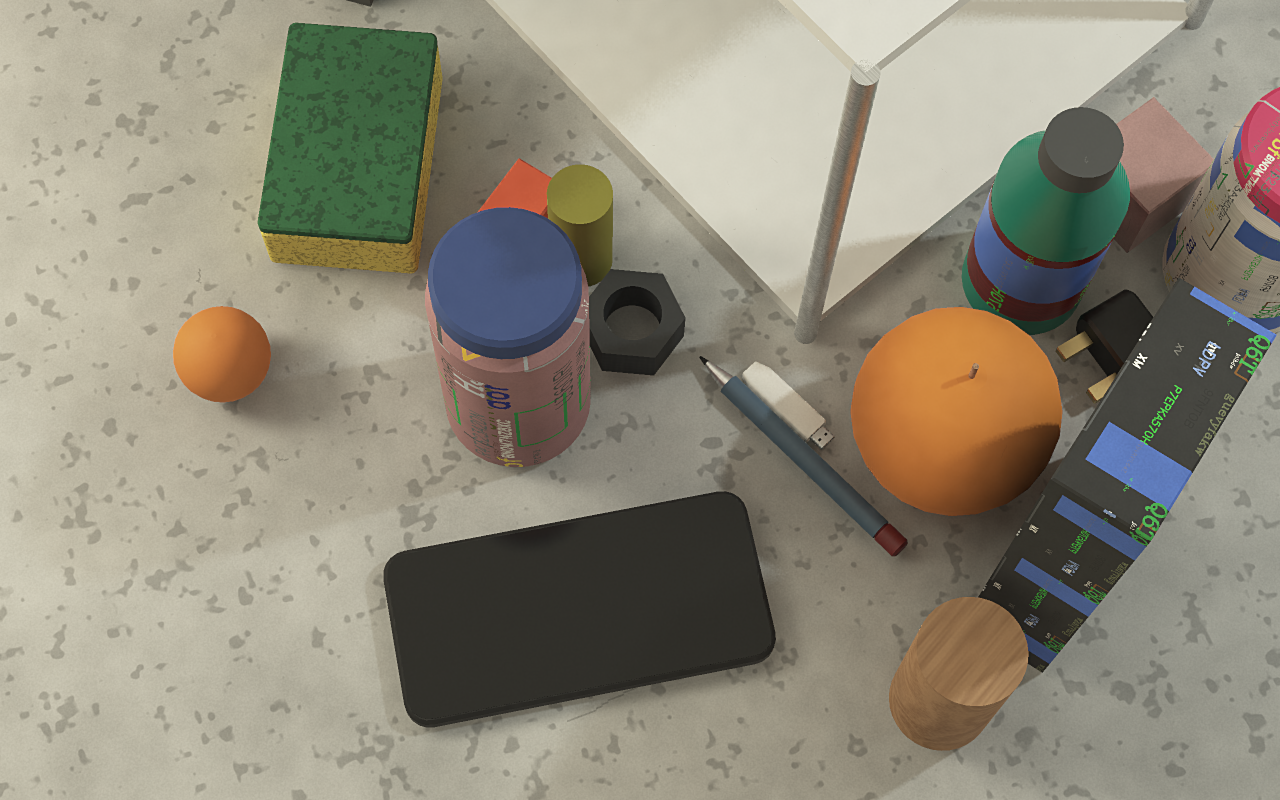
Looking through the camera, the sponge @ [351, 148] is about 885 mm away.
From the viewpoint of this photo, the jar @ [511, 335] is 753 mm away.
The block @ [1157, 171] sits 884 mm from the camera.
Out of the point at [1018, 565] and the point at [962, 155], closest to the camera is the point at [1018, 565].
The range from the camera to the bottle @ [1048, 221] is 811 mm.
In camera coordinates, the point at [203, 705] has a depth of 836 mm.
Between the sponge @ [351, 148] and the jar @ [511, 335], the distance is 174 mm.
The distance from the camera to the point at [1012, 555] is 759 mm.
